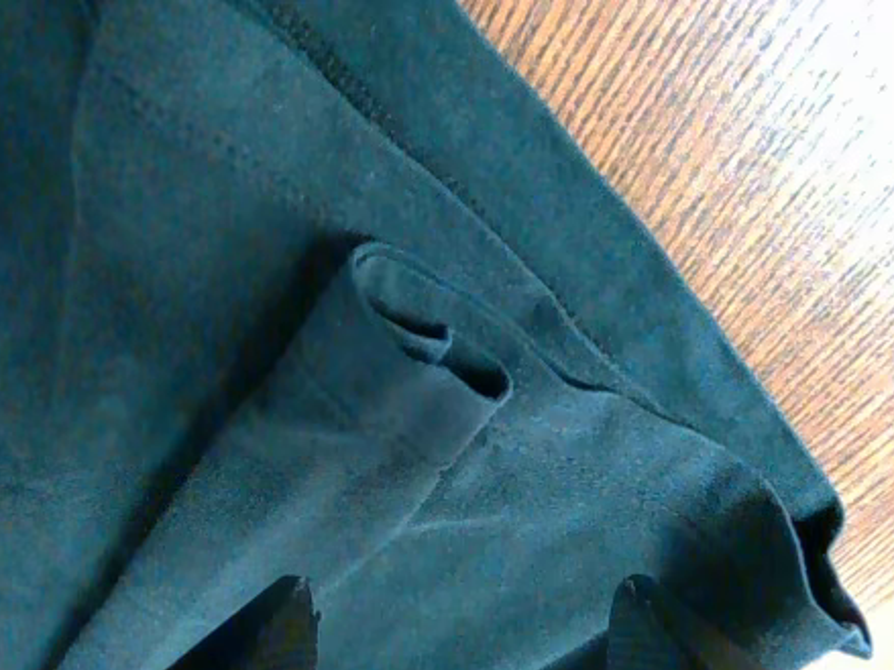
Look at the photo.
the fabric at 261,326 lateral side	left
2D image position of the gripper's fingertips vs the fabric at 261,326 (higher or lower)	lower
